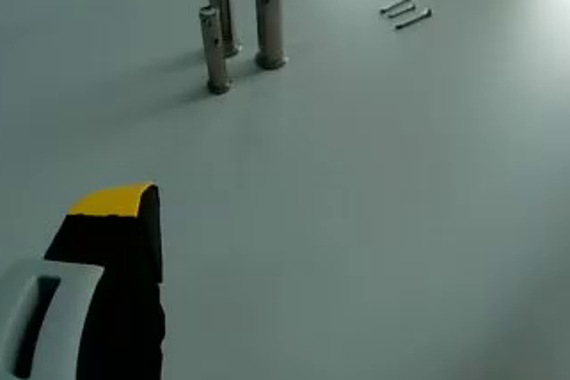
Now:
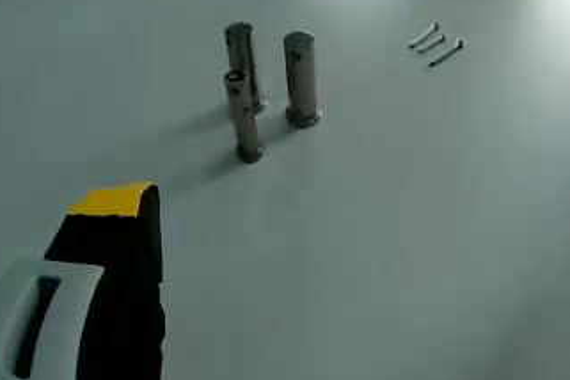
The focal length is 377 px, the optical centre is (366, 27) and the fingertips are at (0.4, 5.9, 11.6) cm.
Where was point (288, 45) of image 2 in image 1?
out of view
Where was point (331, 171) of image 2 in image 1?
[290, 106]
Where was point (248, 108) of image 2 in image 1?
[219, 41]
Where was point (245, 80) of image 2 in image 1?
[217, 13]
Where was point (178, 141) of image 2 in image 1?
[158, 76]
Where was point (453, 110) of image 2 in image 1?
[413, 67]
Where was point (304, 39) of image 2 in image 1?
out of view
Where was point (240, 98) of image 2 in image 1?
[211, 30]
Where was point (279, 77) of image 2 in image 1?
[252, 23]
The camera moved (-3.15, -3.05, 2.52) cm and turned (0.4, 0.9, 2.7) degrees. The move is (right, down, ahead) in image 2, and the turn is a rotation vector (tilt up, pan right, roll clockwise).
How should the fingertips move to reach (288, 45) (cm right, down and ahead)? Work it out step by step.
Match in image 1: out of view, so can't triangulate
Depth ≈ 22.3 cm
Right of the camera = (x - centre x) * depth / focal length = (288 - 366) * 22.3 / 377 = -4.6 cm
Down from the camera = (y - centre y) * depth / focal length = (45 - 27) * 22.3 / 377 = 1.1 cm
From the fingertips = (right, down, depth) - fingertips = (-4.6, 1.1, 22.3) - (0.4, 5.9, 11.6) = (-5.0, -4.8, 10.7) cm
Between the fingers? no
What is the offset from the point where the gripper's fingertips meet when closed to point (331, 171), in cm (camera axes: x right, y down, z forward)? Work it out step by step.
Match in image 1: (290, 106)
Lens distortion: too large to triangulate
Depth ≈ 22.1 cm
Right of the camera ≈ -2.2 cm
Down from the camera ≈ 8.9 cm
From the fingertips = (right, down, depth) - fingertips = (-2.2, 8.9, 22.1) - (0.4, 5.9, 11.6) = (-2.6, 3.0, 10.5) cm
Between the fingers? no
